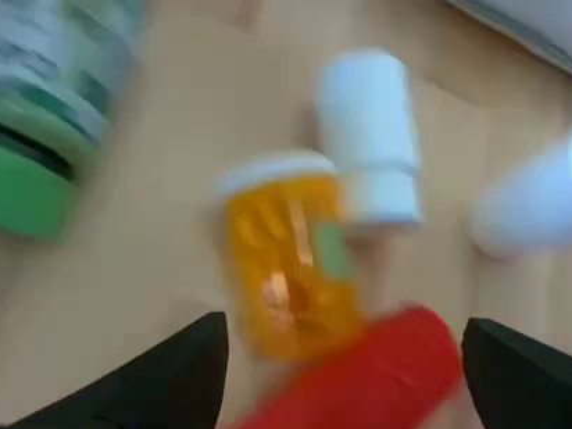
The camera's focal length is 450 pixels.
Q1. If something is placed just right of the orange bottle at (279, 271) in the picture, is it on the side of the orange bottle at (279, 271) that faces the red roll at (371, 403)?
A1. yes

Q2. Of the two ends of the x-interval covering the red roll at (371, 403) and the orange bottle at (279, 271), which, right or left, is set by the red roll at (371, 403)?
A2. right

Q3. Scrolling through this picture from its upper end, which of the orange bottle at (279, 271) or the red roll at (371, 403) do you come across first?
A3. the orange bottle

